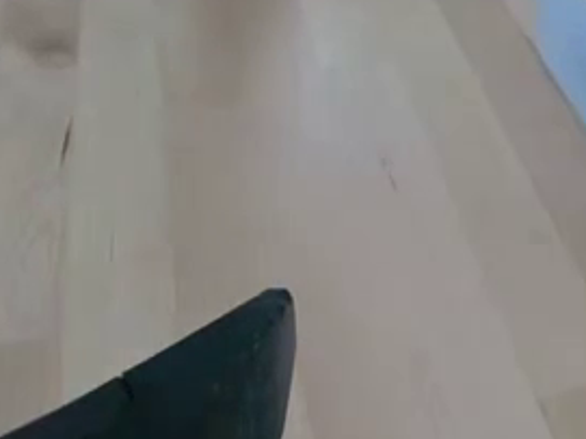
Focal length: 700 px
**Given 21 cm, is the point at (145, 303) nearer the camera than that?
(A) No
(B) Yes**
(A)

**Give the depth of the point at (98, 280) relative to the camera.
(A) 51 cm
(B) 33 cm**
(B)

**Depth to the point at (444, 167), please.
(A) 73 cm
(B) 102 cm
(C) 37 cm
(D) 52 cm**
(C)

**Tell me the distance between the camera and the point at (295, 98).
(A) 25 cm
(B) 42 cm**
(B)

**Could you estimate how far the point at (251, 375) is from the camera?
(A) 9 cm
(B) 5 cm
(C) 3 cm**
(A)

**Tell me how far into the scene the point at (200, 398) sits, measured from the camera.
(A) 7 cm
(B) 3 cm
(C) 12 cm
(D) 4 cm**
(A)

